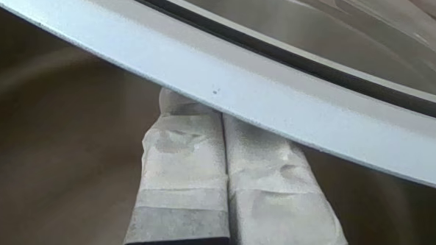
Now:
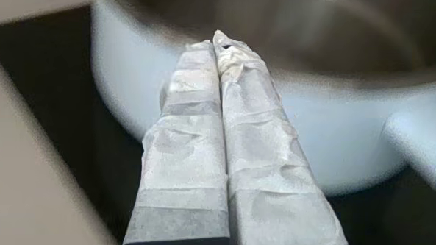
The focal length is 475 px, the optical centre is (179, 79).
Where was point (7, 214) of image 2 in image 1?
out of view
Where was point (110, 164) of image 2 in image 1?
out of view
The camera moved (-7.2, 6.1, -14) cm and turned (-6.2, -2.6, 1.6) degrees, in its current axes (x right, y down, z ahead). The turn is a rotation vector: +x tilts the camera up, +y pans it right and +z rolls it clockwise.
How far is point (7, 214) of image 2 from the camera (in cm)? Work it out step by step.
In image 1: out of view, so can't triangulate
Depth by eye ≈ 31.3 cm
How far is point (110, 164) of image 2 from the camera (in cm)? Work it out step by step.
In image 1: out of view, so can't triangulate
Depth by eye ≈ 35.6 cm
